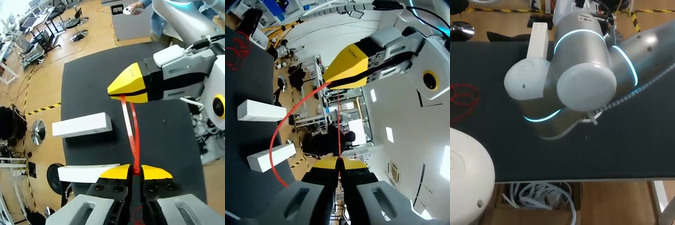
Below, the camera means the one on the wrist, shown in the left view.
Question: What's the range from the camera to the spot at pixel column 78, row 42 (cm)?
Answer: 199.7 cm.

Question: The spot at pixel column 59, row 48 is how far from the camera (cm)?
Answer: 209.1 cm.

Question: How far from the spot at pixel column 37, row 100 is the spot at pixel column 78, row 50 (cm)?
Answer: 110.8 cm.

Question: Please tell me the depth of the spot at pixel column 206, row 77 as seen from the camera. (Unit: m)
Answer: 0.112 m.

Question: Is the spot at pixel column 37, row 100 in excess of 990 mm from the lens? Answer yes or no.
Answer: Yes.

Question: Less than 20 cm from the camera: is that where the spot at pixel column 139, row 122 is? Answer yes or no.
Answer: No.

